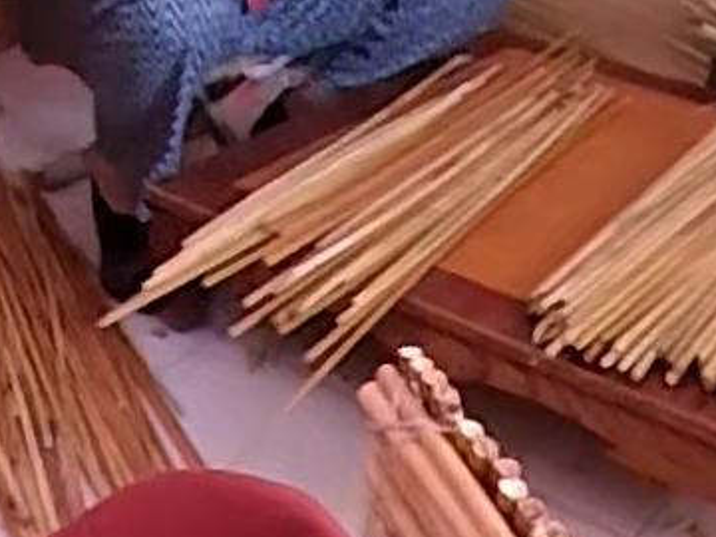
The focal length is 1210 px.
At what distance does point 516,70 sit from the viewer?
4.958 ft

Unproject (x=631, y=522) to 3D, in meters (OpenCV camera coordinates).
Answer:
(0.242, 0.225, 1.066)

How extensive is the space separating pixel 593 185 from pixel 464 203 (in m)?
0.148

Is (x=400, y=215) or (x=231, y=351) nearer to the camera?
(x=400, y=215)

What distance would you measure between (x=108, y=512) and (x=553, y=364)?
601 millimetres

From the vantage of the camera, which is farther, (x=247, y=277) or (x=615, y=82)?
(x=615, y=82)

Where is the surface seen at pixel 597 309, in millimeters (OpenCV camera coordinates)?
(205, 35, 1028)

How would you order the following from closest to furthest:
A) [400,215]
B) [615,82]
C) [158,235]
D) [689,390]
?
[689,390], [400,215], [158,235], [615,82]

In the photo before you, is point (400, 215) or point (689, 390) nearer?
point (689, 390)

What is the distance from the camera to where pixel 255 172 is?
4.093 ft

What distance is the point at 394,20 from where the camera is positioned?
4.788 ft

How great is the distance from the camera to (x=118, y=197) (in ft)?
4.535

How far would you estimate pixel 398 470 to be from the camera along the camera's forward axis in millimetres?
373

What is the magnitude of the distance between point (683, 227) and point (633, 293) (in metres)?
0.133

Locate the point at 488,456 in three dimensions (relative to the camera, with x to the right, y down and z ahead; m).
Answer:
(0.037, 0.053, 0.344)

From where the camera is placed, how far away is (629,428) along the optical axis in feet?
3.243

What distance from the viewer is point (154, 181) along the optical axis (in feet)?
4.077

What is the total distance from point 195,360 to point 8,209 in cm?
39.4

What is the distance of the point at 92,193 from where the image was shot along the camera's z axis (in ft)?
4.797

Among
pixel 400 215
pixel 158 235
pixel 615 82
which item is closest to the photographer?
pixel 400 215

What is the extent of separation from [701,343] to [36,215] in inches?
32.93

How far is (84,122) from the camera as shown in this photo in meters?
1.850

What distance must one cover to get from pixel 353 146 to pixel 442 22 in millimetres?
256
